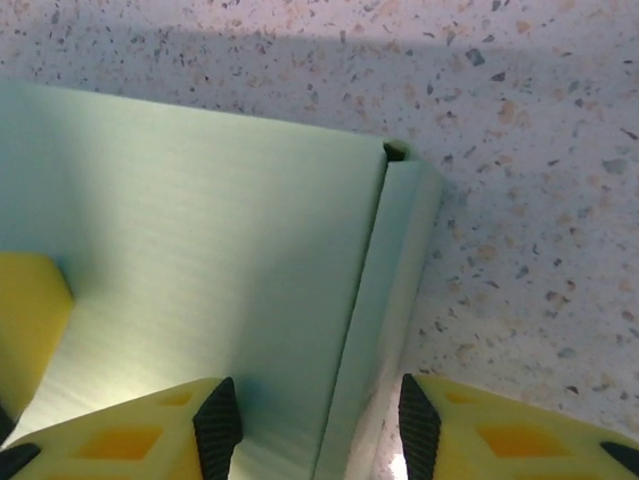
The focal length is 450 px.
Between the point at column 599, row 139 and the point at column 9, row 95, the one more in the foreground is the point at column 599, row 139.
Measured in 3D, the distance from the point at column 220, row 360 to the point at column 630, row 124 is 103mm.
From the viewpoint of this photo, the point at column 560, row 178 is 102mm away.
The vector from the point at column 9, row 95 to the point at column 599, row 139 has a length of 155mm.
The point at column 43, row 237 sits 119mm from the camera.
